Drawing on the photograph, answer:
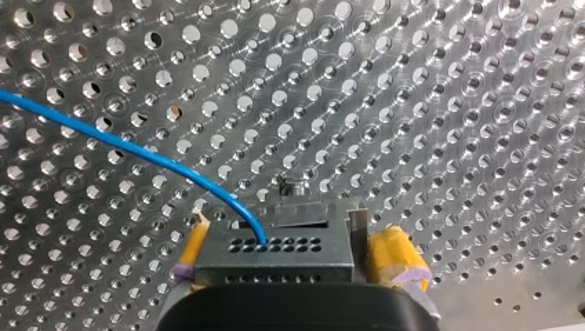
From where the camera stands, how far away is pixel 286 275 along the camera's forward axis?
0.394 ft

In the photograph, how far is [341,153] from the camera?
0.830 feet

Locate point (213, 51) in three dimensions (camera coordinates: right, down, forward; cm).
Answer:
(-4.3, -6.7, 22.3)

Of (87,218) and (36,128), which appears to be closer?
(36,128)

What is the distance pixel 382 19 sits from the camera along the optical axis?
0.221m

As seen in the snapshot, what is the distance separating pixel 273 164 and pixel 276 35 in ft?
0.247

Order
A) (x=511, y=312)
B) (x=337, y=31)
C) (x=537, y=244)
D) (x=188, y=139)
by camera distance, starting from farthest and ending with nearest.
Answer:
(x=511, y=312)
(x=537, y=244)
(x=188, y=139)
(x=337, y=31)

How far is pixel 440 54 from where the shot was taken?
0.231 meters

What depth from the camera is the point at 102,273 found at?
0.280m

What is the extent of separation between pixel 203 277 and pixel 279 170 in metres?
0.140

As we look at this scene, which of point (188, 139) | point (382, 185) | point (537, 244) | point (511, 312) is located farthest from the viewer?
point (511, 312)

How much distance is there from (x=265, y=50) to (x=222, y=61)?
0.078 ft

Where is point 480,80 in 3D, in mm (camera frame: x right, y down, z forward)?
(107, -55, 238)

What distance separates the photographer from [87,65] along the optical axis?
8.73 inches

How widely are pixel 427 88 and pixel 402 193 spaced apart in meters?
0.068

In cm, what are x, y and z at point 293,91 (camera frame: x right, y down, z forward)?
(-0.1, -4.8, 23.5)

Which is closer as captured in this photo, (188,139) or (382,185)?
(188,139)

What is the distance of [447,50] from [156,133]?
0.170 m

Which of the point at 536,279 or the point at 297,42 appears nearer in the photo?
the point at 297,42

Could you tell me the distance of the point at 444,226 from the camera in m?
0.281

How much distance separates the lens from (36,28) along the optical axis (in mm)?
212

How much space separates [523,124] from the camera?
252 millimetres

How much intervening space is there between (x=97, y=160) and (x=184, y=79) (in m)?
0.073
